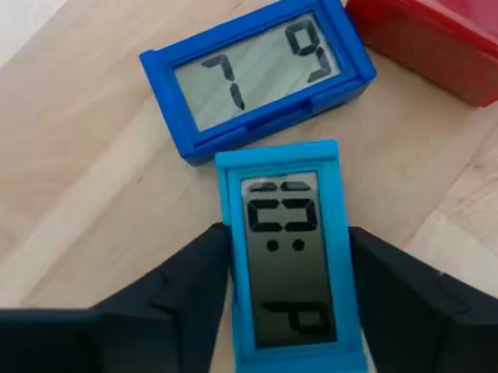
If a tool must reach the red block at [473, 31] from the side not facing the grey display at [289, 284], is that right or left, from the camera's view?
Right
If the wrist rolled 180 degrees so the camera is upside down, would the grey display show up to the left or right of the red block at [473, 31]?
Right
